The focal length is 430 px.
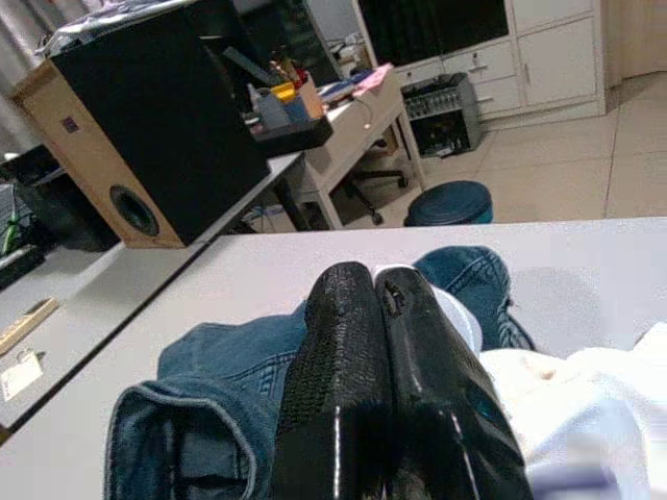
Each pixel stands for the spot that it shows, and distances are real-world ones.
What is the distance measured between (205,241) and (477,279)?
1.890 ft

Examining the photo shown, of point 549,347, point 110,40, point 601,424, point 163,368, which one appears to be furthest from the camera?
point 110,40

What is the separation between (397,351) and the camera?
6.5 cm

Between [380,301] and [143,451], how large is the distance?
0.590 ft

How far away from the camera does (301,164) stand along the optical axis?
996 mm

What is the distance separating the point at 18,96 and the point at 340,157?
666mm

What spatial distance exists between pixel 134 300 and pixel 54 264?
1.621ft

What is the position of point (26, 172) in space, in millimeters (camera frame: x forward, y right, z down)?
(980, -723, -183)

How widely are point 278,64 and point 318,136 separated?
10.96 inches

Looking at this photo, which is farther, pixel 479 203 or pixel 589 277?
pixel 479 203

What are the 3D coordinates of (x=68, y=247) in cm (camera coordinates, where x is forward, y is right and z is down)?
(107.7, -68.7, -0.8)

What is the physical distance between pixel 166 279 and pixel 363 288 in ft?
2.262

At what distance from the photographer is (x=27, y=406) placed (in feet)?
1.828

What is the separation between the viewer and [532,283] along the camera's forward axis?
15.03 inches

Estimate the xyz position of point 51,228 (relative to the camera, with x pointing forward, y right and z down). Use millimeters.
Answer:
(1048, -710, -55)

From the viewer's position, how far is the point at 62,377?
58.3cm

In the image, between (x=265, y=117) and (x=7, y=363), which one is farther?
(x=265, y=117)

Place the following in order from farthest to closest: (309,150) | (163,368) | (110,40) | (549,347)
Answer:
(309,150)
(110,40)
(163,368)
(549,347)

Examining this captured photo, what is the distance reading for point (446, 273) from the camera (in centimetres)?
32.6

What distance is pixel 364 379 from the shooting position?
5.9cm

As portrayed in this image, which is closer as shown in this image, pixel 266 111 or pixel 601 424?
pixel 601 424

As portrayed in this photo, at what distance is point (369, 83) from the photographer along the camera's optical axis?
1230mm

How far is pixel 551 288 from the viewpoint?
0.369 m
